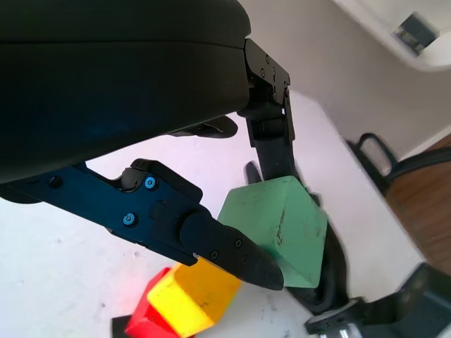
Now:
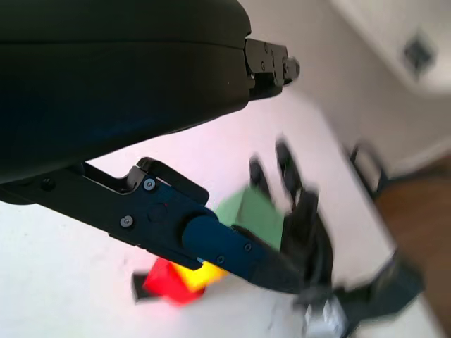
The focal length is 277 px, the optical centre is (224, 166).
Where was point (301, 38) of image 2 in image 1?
[285, 17]
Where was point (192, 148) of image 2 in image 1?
[172, 158]
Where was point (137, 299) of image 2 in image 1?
out of view
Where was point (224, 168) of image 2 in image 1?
[213, 175]
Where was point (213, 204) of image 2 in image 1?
hidden
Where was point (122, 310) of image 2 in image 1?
out of view
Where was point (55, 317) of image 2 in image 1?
out of view
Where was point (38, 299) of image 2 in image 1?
out of view
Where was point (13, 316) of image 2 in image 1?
out of view
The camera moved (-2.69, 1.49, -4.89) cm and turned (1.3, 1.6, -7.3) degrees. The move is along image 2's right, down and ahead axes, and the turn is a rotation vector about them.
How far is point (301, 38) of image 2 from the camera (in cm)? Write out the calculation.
Match in image 1: (285, 17)
Lens distortion: small
With the camera's turn undone = (285, 17) rotated by (-1.3, -1.6, 7.3) degrees = (294, 34)
Disparity in x = 294 - 301 = -7 px, too small to triangulate
Depth by eye ~ 64.1 cm
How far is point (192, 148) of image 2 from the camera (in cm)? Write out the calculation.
Match in image 1: (172, 158)
Lens distortion: small
With the camera's turn undone = (172, 158) rotated by (-1.3, -1.6, 7.3) degrees = (165, 157)
Disparity in x = 165 - 192 = -27 px
Pixels from centre = 165 - 224 = -59 px
Depth = (focal length * move right - pixels from centre * move ahead) / disparity = (277 * (-2.69) - (-59) * (-4.89)) / (-27) = (-745.13 - 288.51) / (-27) = -1033.64 / (-27) = 38.3 cm
